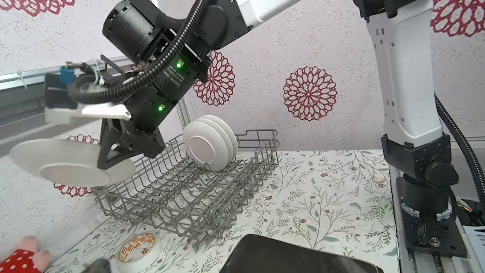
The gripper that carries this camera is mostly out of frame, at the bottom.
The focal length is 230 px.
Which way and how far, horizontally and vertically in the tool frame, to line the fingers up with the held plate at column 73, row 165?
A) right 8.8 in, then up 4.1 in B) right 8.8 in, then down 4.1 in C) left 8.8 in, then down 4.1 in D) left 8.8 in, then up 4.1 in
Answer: C
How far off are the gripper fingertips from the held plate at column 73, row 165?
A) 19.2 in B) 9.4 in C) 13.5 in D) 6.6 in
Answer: C
